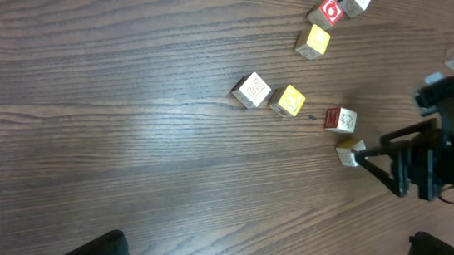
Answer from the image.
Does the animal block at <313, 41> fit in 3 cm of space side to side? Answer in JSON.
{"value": false}
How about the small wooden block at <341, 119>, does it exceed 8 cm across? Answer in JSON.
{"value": false}
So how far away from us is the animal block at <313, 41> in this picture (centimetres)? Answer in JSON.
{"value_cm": 34.7}
